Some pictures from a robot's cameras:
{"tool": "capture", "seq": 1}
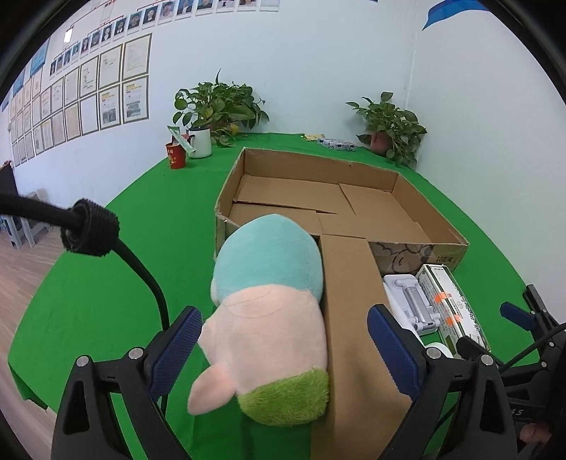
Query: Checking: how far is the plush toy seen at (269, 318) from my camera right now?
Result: 6.0 in
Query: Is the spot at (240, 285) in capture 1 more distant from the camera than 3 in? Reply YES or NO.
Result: YES
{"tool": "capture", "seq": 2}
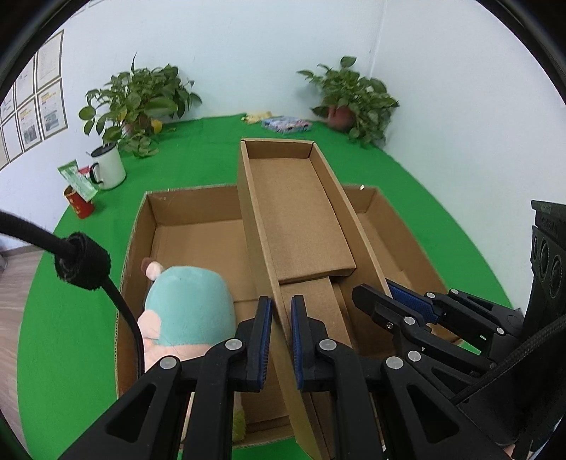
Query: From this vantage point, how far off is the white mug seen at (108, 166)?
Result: 16.3 in
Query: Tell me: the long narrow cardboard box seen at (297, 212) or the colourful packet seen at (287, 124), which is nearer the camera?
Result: The long narrow cardboard box
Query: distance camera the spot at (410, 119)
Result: 25.9 in
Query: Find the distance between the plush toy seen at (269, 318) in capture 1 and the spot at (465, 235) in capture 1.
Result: 29.8 in
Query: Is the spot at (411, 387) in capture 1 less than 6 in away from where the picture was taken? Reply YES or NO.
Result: YES
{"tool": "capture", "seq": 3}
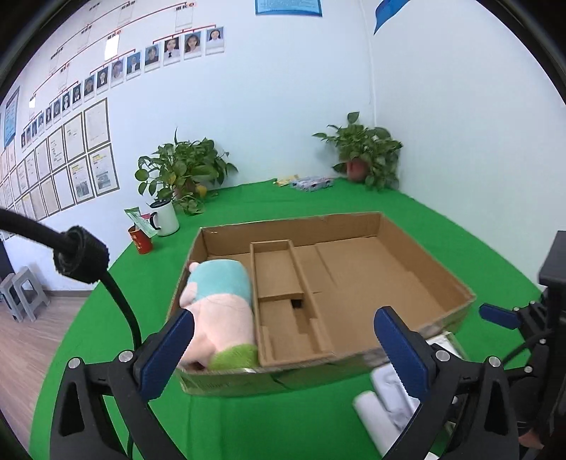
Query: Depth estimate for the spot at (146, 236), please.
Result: 21.9 in
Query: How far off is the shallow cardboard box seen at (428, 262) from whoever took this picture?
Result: 13.3 in
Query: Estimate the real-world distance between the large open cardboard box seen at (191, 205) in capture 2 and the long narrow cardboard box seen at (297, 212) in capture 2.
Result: 9.5 in
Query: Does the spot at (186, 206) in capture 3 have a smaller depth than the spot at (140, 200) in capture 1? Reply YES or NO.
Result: NO
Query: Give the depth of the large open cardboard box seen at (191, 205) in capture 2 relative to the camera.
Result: 14.1 in
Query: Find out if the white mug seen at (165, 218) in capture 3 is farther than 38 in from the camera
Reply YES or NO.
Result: NO
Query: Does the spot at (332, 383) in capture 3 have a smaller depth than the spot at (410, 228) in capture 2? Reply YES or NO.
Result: YES
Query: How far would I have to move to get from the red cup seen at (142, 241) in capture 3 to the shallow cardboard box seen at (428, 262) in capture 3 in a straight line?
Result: 28.4 in
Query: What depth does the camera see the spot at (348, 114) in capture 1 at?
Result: 46.3 in
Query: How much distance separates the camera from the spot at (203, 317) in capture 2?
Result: 8.0 in
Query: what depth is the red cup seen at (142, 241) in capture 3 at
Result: 21.6 in
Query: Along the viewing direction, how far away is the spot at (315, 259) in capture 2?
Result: 7.1 in
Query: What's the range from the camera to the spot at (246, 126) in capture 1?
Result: 45.8 in
